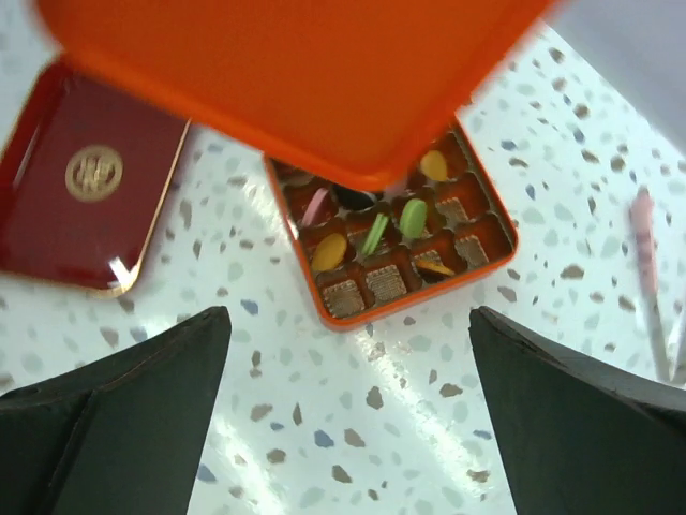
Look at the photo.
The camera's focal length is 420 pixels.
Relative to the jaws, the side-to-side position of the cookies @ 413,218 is 6 cm to the right.
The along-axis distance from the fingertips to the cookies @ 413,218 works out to 19 cm.
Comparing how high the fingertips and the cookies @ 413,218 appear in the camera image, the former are lower.
